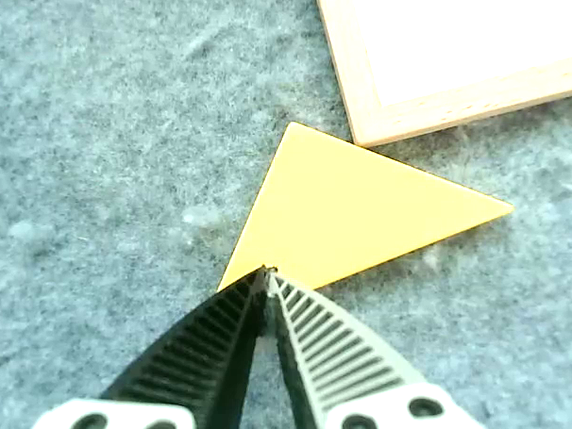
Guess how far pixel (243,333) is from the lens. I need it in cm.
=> 10.4 cm
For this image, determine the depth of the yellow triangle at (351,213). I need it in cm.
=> 12.0 cm
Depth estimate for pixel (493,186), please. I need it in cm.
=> 12.5 cm
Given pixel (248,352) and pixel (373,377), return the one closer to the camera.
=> pixel (373,377)
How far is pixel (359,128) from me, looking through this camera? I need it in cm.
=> 12.3 cm
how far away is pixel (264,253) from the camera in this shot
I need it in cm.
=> 12.4 cm
